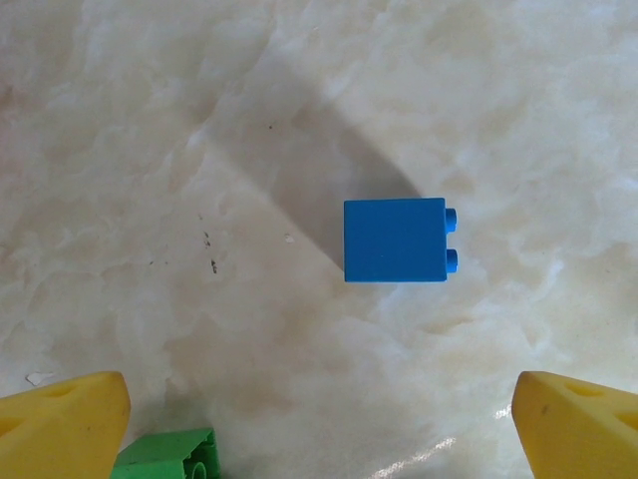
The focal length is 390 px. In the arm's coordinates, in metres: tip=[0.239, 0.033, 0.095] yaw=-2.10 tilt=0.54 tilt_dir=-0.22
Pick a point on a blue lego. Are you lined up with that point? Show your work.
Blue lego: pixel (395, 239)
Spot straight below the gripper: (354, 331)
Offset right in the image: about 0.019 m
Offset up in the image: about 0.040 m
Image right, in the arm's axes = (cos(yaw), sin(yaw)) = (cos(-2.10), sin(-2.10)) = (-0.505, -0.863)
Image up, in the arm's axes = (-sin(yaw), cos(yaw)) = (0.863, -0.505)
Move = offset right * image right + offset up * image up = 0.019 * (-0.505, -0.863) + 0.040 * (0.863, -0.505) = (0.025, -0.037) m
New position = tip + move = (0.239, 0.033) + (0.025, -0.037) = (0.264, -0.004) m
Length of the move = sqrt(0.025^2 + (-0.037)^2) = 0.045 m
Lined up (within 0.02 m)? 0.045 >= 0.02, so no
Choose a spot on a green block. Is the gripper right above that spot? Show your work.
Green block: pixel (184, 454)
Spot straight below the gripper: (354, 331)
Offset right in the image: about -0.069 m
Offset up in the image: about -0.048 m
Image right, in the arm's axes = (cos(yaw), sin(yaw)) = (cos(-2.10), sin(-2.10)) = (-0.505, -0.863)
Image up, in the arm's axes = (-sin(yaw), cos(yaw)) = (0.863, -0.505)
Move = offset right * image right + offset up * image up = -0.069 * (-0.505, -0.863) + (-0.048) * (0.863, -0.505) = (-0.007, 0.084) m
New position = tip + move = (0.239, 0.033) + (-0.007, 0.084) = (0.232, 0.117) m
Length of the move = sqrt((-0.007)^2 + 0.084^2) = 0.084 m
Lined up (within 0.02 m)? 0.084 >= 0.02, so no
